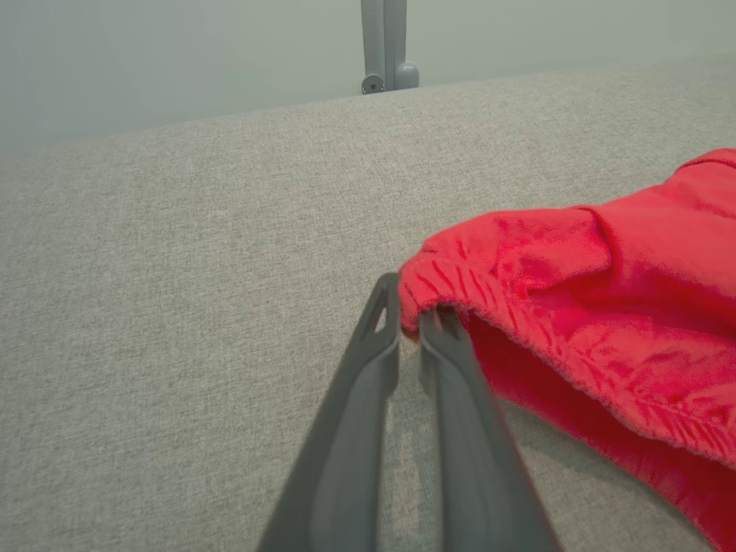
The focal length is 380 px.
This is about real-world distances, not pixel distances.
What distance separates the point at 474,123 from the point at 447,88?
69 millimetres

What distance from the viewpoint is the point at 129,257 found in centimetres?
21.0

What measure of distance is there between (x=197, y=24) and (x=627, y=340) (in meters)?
0.59

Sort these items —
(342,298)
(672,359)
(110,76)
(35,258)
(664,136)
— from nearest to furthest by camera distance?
(672,359), (342,298), (35,258), (664,136), (110,76)

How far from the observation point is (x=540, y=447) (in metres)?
0.14

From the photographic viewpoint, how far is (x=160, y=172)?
25.8 cm

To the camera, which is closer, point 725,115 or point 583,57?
point 725,115

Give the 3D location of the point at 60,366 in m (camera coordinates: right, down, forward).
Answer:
(-0.138, 0.041, 0.176)

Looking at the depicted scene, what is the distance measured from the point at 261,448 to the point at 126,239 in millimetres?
146

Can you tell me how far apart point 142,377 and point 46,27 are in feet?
1.77

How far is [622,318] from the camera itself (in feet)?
0.43

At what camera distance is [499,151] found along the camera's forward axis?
247 millimetres

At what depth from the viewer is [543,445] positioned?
0.469 feet

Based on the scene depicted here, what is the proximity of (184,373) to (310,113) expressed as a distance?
0.727 feet

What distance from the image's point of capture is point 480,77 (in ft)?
2.07

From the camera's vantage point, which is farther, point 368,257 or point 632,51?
point 632,51

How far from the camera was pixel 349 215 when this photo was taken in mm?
218

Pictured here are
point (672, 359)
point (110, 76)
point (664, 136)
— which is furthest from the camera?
point (110, 76)

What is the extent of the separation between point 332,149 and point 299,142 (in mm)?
27

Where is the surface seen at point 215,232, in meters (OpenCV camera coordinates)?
(-0.085, -0.025, 0.217)

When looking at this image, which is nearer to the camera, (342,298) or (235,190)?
(342,298)

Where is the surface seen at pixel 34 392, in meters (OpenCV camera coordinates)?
(-0.145, 0.051, 0.170)

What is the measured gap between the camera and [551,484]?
136mm
